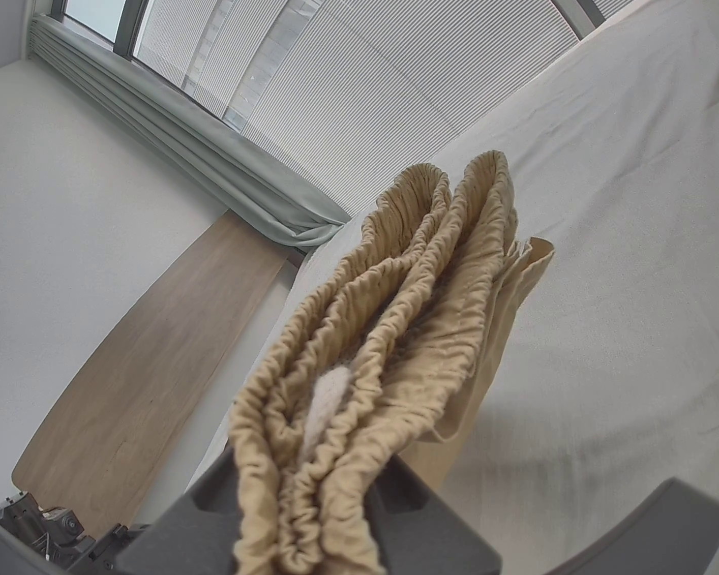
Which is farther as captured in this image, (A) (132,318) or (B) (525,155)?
(A) (132,318)

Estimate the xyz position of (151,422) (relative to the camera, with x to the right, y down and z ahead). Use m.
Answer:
(-0.637, 0.446, 0.618)

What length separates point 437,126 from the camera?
0.958 metres

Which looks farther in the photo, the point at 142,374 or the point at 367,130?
the point at 367,130

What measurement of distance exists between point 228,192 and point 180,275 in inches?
17.95

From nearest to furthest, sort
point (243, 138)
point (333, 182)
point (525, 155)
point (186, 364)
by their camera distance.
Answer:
1. point (525, 155)
2. point (186, 364)
3. point (243, 138)
4. point (333, 182)

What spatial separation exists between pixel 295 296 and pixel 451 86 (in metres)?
1.025

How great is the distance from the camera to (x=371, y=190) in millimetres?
1205

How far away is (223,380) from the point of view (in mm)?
875

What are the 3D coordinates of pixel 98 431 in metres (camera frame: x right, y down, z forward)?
(-0.758, 0.460, 0.490)

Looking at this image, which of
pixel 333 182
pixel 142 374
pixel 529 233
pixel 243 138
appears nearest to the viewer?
pixel 529 233

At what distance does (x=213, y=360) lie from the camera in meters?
0.851

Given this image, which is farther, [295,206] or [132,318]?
[295,206]

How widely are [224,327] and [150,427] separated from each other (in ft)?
1.502

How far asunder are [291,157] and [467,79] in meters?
0.835

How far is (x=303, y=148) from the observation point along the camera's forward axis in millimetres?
1117

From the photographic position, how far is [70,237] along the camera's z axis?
627 millimetres

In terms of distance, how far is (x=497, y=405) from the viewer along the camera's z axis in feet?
0.831

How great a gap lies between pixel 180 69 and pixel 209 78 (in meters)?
0.197

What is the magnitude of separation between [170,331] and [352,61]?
4.084ft

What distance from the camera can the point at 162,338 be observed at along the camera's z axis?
2.473 feet

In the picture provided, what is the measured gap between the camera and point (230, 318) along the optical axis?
0.966 m

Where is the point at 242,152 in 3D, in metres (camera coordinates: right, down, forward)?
(-0.497, -0.601, 0.999)
